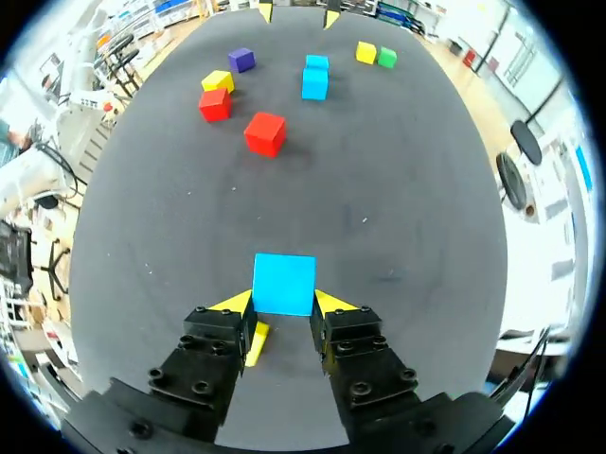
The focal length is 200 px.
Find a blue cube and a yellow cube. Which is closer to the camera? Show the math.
Blue cube: at (282, 278), depth ≈ 8.8 cm
Yellow cube: at (220, 79), depth ≈ 19.5 cm
Depths: 8.8 < 19.5
Answer: blue cube
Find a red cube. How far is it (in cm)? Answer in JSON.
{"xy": [215, 101], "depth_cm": 18.5}
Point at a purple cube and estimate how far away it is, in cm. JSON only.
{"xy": [242, 57], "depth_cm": 21.6}
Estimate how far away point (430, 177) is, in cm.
19.1
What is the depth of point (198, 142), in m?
0.204
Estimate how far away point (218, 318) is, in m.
0.071
